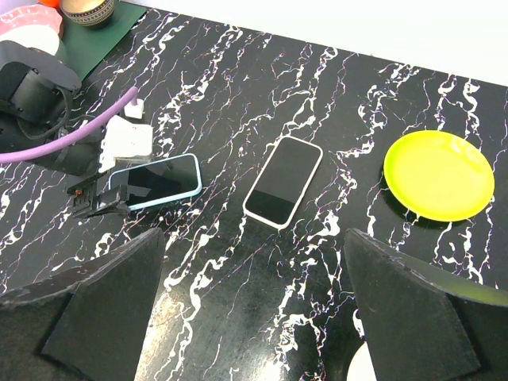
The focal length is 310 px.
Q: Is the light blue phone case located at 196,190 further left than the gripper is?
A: Yes
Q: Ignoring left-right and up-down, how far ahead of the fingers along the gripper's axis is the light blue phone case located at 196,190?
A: 0.232 m
